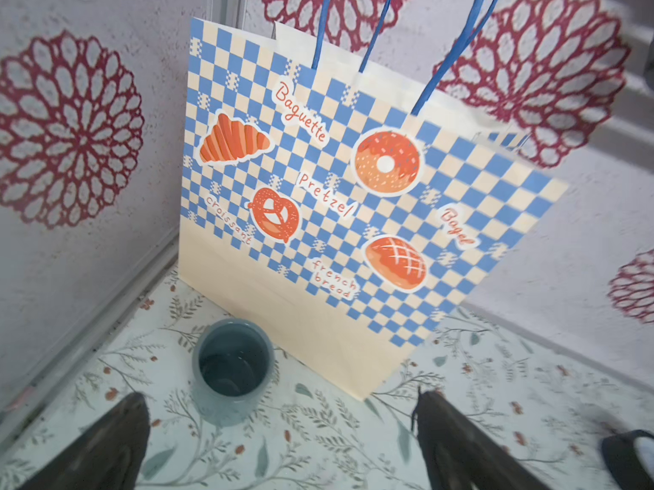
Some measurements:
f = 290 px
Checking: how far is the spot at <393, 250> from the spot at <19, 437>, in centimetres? 35.7cm
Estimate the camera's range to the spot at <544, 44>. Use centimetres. 36.3cm
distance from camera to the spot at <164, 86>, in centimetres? 32.7cm
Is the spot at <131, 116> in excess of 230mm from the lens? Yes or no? yes
